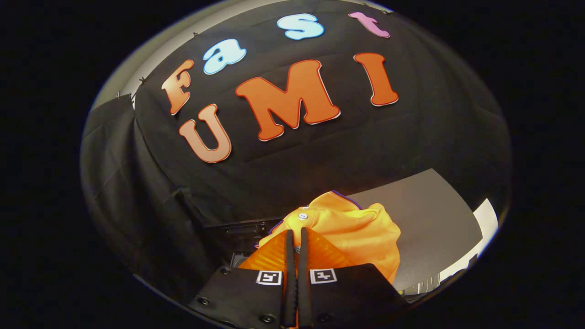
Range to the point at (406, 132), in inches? approx. 23 in
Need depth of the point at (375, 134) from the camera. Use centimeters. approx. 61 cm
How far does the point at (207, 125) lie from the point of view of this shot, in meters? approx. 0.62 m
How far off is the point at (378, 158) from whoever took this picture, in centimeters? approx. 67 cm
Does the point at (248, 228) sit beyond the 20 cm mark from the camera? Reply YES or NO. YES
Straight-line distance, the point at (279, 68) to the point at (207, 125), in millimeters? approx. 466 mm
